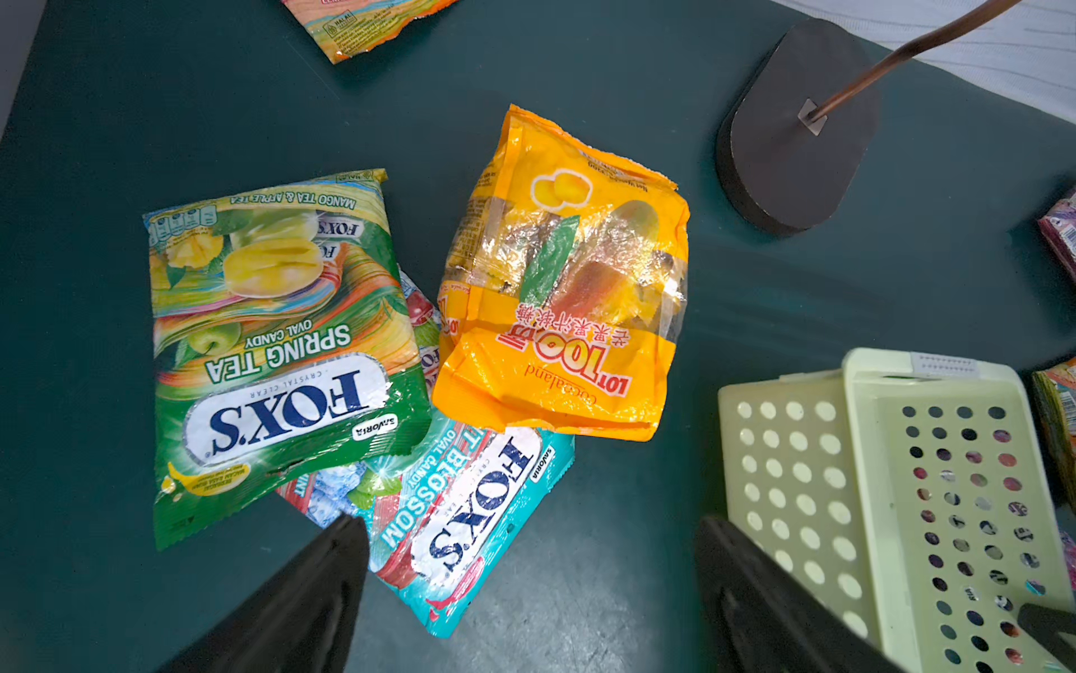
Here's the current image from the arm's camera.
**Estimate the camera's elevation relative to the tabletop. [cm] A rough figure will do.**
25 cm

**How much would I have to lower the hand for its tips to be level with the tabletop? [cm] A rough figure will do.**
15 cm

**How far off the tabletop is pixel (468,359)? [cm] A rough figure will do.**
5 cm

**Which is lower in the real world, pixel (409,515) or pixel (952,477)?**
pixel (409,515)

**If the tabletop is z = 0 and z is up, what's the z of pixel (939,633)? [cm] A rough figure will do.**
5 cm

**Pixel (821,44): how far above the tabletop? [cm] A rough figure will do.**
2 cm

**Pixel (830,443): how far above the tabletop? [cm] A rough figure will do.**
9 cm

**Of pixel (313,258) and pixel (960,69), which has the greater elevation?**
pixel (313,258)

